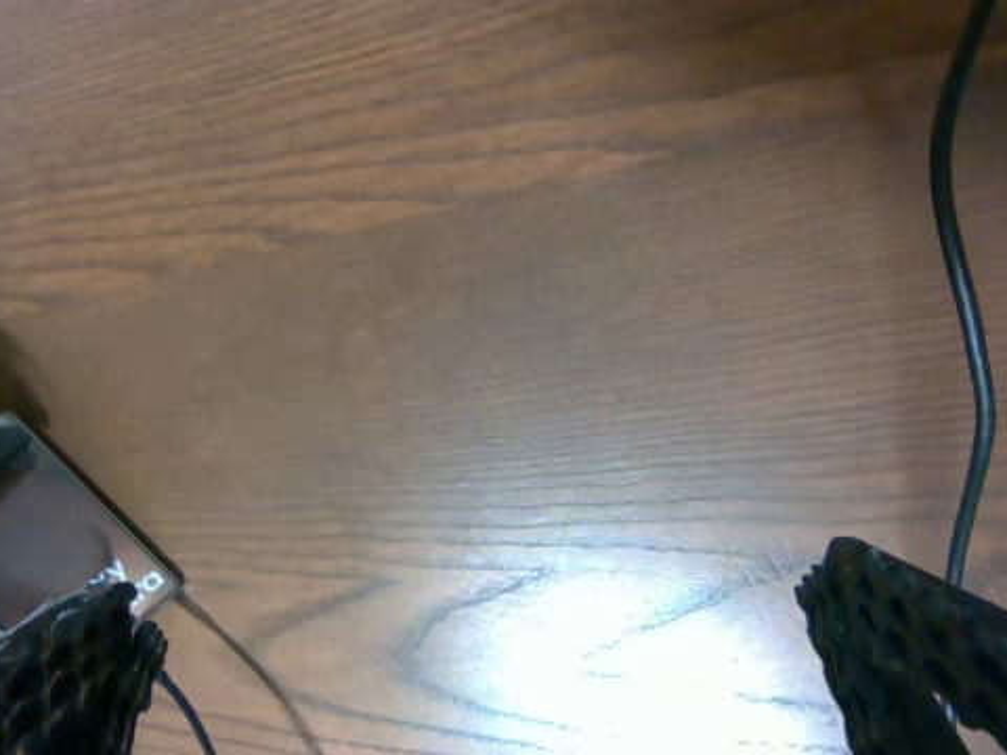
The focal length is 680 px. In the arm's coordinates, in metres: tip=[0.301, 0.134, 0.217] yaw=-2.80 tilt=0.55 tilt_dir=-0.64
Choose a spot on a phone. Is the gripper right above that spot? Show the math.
Phone: at (22, 544)
Going straight down, the gripper lands at: (610, 462)
Error right in the image ≈ -0.325 m
Error up in the image ≈ -0.057 m
Image right, in the arm's axes = (cos(yaw), sin(yaw)) = (cos(-2.80), sin(-2.80)) = (-0.942, -0.335)
Image up, in the arm's axes = (-sin(yaw), cos(yaw)) = (0.335, -0.942)
Move = error right · image right + error up · image up = -0.325 · (-0.942, -0.335) + (-0.057) · (0.335, -0.942) = (0.287, 0.163) m
New position = tip + move = (0.301, 0.134) + (0.287, 0.163) = (0.588, 0.297) m
Distance to move = √(0.287² + 0.163²) = 0.330 m
Lined up (within 0.02 m)? 0.330 ≥ 0.02, so no
